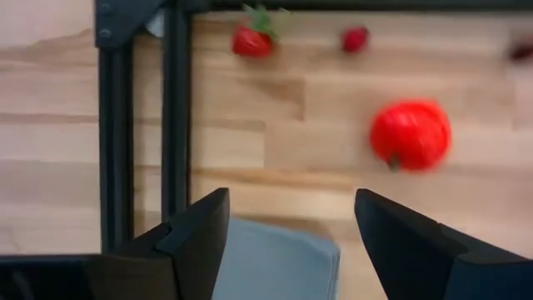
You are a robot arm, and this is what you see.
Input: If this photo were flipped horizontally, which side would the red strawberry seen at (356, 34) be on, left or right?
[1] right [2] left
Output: 2
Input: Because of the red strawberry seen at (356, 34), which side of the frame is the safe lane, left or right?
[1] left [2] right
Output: 1
